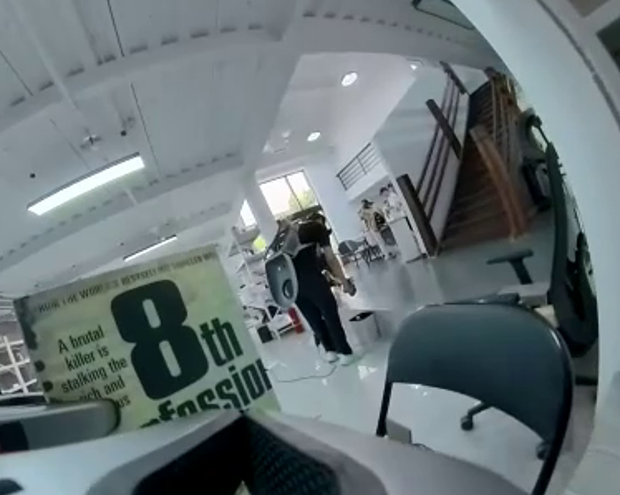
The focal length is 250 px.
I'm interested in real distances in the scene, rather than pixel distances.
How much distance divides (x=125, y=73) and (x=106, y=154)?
1144mm

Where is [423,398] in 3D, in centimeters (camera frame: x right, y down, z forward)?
(68.4, 81.5, 126.6)

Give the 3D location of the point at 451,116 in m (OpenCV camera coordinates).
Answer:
(2.773, -2.494, 4.528)

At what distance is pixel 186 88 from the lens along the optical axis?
1911 millimetres

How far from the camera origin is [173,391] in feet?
0.515

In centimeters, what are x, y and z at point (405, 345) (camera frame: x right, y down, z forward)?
(23.4, 22.3, 57.3)

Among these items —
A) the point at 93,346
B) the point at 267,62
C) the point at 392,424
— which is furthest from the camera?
the point at 267,62

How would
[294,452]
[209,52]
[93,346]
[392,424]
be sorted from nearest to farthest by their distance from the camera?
[294,452]
[93,346]
[392,424]
[209,52]

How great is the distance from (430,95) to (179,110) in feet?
15.069

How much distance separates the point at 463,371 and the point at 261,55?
8.537 feet

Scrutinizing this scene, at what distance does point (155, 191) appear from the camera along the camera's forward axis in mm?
2967

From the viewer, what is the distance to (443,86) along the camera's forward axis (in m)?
4.738

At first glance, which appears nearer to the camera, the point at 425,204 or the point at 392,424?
the point at 392,424

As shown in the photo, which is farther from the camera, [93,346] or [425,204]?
[425,204]

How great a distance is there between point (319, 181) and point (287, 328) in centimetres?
303.2

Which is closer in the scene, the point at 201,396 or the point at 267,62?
the point at 201,396

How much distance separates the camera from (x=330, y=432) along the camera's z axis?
0.255 feet

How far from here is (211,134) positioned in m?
2.758

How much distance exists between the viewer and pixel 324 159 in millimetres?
5327

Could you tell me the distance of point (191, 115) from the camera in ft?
7.401

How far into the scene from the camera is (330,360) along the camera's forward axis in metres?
2.171

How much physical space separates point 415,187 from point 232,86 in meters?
2.823

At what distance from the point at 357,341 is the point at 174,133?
286.4 cm
